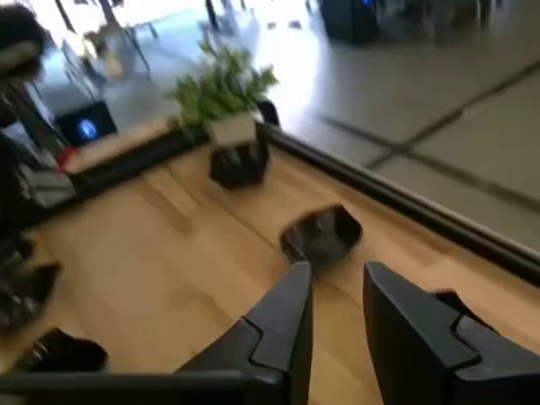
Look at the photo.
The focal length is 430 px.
**The plate seen at (322, 234) is how far from the point at (344, 106) (mm)?**
About 2400 mm apart.

**Is the distance from the camera to the point at (20, 15) greater than the distance to the plate seen at (322, 234)? Return a boolean.**
false

**I need to know: is the point at (451, 187) nearer the camera than the point at (379, 289) is? Return a boolean.**
false

**What's the distance from my viewpoint to the point at (271, 37) (mm)?**
It's roughly 4231 mm from the lens.

**Give the 3D distance separating the point at (20, 15) and the point at (451, 187). [mm]**
1819 mm

**As seen in the photo, which lies farther from the camera: the point at (344, 106) or the point at (261, 85)?**
The point at (344, 106) sits farther back.

**I'd like the distance from the camera to the point at (160, 290). [mm]**
Approximately 487 mm.

**Calculate the distance from the point at (379, 289) to the point at (271, 37). [mm]**
Roughly 4446 mm.

